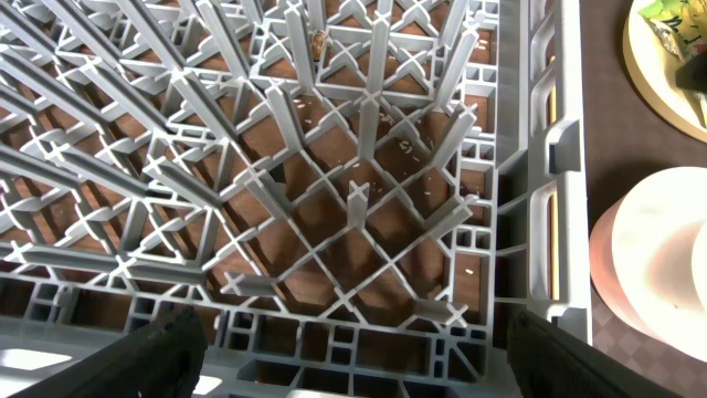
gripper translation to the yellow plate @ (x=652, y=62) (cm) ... right 24.7, up 4.4 and forward 24.7
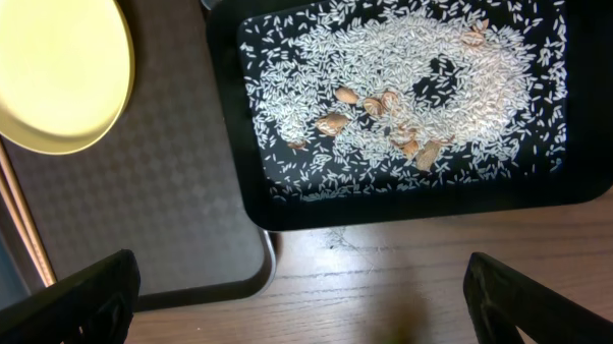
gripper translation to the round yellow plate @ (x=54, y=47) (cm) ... left 23.1, up 3.9 and forward 25.1
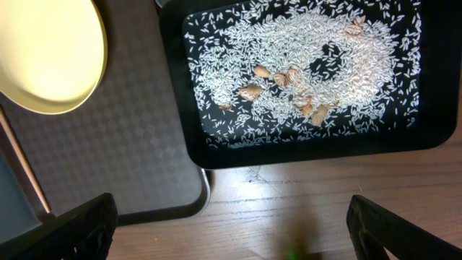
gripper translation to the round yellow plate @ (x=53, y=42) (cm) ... left 22.8, up 4.8 and forward 24.5
